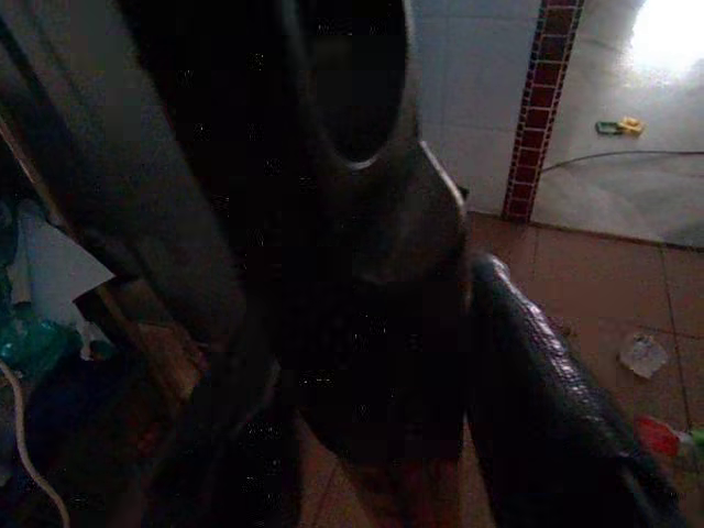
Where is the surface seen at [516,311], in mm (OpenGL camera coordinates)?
(25, -7, -68)

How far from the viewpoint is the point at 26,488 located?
0.554 m

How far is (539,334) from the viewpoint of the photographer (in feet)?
0.210

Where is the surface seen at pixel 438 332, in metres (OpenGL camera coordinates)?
(0.011, -0.009, -0.060)

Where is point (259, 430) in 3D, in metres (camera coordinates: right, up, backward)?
(-0.012, -0.022, -0.059)

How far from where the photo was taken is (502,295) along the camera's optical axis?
7.2 centimetres

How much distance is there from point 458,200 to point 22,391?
577mm

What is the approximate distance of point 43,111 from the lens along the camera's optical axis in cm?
54.4

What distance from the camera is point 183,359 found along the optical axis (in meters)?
0.771

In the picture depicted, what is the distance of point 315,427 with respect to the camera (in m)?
0.071

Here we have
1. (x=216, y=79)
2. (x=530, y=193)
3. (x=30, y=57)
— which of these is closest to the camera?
(x=216, y=79)

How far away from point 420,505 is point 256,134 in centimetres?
8.0

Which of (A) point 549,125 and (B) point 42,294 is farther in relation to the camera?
(A) point 549,125

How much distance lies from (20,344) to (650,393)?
0.981m

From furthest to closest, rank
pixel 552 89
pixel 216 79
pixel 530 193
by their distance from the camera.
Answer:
1. pixel 530 193
2. pixel 552 89
3. pixel 216 79

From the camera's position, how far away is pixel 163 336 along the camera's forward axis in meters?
0.736

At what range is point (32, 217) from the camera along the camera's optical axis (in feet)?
1.898

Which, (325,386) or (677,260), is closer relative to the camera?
(325,386)

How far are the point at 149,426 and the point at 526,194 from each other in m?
0.972

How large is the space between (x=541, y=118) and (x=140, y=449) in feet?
3.384

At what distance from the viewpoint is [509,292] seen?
0.073 m

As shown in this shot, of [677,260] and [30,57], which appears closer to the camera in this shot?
[30,57]

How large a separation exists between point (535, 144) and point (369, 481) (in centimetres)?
107.5
